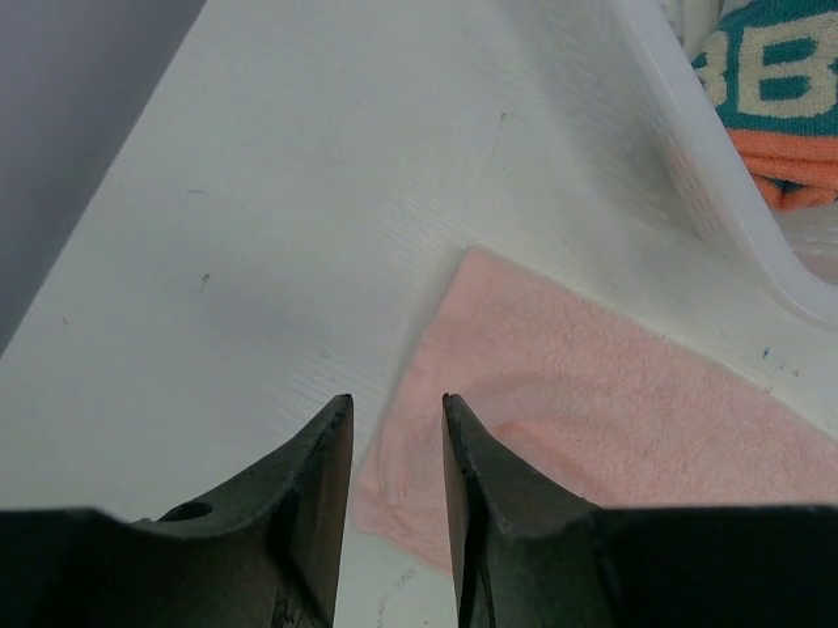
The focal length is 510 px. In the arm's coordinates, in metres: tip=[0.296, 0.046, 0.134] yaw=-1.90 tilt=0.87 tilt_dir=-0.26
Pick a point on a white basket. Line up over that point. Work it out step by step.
White basket: at (781, 247)
Spot straight below the gripper: (428, 371)
Error right in the picture ~ 0.120 m
Error up in the picture ~ 0.047 m
Picture right, in the arm's axes = (cos(yaw), sin(yaw)) = (cos(-1.90), sin(-1.90)) = (-0.323, -0.946)
Picture up, in the arm's axes = (-sin(yaw), cos(yaw)) = (0.946, -0.323)
Move = error right * picture right + error up * picture up = 0.120 * (-0.323, -0.946) + 0.047 * (0.946, -0.323) = (0.006, -0.129) m
Target = tip + move = (0.296, 0.046) + (0.006, -0.129) = (0.302, -0.083) m
Distance to move = sqrt(0.006**2 + (-0.129)**2) = 0.129 m
Already lined up (within 0.02 m)? 0.129 >= 0.02, so no
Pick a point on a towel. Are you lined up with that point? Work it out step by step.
Towel: at (766, 68)
Spot straight below the gripper: (428, 371)
Error right in the picture ~ 0.145 m
Error up in the picture ~ 0.131 m
Picture right, in the arm's axes = (cos(yaw), sin(yaw)) = (cos(-1.90), sin(-1.90)) = (-0.323, -0.946)
Picture up, in the arm's axes = (-sin(yaw), cos(yaw)) = (0.946, -0.323)
Move = error right * picture right + error up * picture up = 0.145 * (-0.323, -0.946) + 0.131 * (0.946, -0.323) = (0.077, -0.179) m
Target = tip + move = (0.296, 0.046) + (0.077, -0.179) = (0.373, -0.133) m
Distance to move = sqrt(0.077**2 + (-0.179)**2) = 0.195 m
Lined up (within 0.02 m)? 0.195 >= 0.02, so no
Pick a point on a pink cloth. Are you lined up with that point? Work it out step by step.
Pink cloth: at (633, 421)
Spot straight below the gripper: (428, 371)
Error right in the picture ~ 0.106 m
Error up in the picture ~ -0.026 m
Picture right, in the arm's axes = (cos(yaw), sin(yaw)) = (cos(-1.90), sin(-1.90)) = (-0.323, -0.946)
Picture up, in the arm's axes = (-sin(yaw), cos(yaw)) = (0.946, -0.323)
Move = error right * picture right + error up * picture up = 0.106 * (-0.323, -0.946) + (-0.026) * (0.946, -0.323) = (-0.059, -0.092) m
Target = tip + move = (0.296, 0.046) + (-0.059, -0.092) = (0.237, -0.046) m
Distance to move = sqrt((-0.059)**2 + (-0.092)**2) = 0.109 m
Lined up (within 0.02 m)? 0.109 >= 0.02, so no
